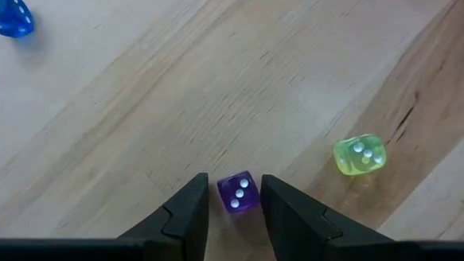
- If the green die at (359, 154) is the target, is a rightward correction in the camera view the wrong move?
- No
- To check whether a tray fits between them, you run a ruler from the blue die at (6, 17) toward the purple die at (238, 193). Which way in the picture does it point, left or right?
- Right
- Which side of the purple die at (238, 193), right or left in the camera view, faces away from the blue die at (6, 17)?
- Right
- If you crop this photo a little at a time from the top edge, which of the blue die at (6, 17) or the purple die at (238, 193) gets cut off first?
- The blue die
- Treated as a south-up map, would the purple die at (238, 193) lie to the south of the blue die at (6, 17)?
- No
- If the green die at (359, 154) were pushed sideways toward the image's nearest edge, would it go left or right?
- Right
